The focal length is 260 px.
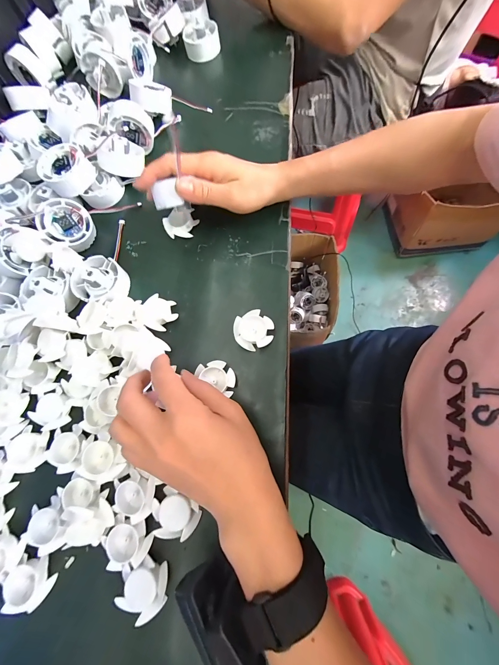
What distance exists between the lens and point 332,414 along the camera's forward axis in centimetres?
47.9

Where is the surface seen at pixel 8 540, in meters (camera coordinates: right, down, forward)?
(-0.210, 0.181, 0.223)

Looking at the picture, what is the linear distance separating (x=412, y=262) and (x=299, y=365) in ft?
2.82

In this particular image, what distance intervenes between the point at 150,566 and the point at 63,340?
217 millimetres

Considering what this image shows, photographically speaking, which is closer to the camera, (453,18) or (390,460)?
(390,460)

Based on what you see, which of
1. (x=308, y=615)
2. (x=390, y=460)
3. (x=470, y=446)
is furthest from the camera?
(x=390, y=460)

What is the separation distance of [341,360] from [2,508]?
517 mm

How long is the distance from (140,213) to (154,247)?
5.5 cm

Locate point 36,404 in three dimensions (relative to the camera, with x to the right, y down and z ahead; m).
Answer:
(-0.213, 0.072, 0.257)

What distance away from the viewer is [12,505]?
240 mm

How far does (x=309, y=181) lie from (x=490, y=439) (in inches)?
11.18

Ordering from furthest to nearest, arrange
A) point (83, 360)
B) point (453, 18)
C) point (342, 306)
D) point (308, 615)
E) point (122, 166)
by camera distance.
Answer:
1. point (342, 306)
2. point (453, 18)
3. point (122, 166)
4. point (83, 360)
5. point (308, 615)

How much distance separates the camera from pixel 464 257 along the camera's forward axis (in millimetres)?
1050

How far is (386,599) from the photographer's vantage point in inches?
28.96

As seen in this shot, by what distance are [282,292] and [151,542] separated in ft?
0.85

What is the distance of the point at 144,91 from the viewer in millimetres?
334

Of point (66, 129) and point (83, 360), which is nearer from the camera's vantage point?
point (83, 360)

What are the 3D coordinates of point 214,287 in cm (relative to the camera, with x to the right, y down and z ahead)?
(-3.9, -5.1, 29.0)

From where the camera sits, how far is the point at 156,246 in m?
0.32

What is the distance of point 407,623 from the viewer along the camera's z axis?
2.284ft

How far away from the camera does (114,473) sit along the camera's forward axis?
0.22 metres

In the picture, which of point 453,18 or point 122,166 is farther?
point 453,18

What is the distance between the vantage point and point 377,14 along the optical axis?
0.37m
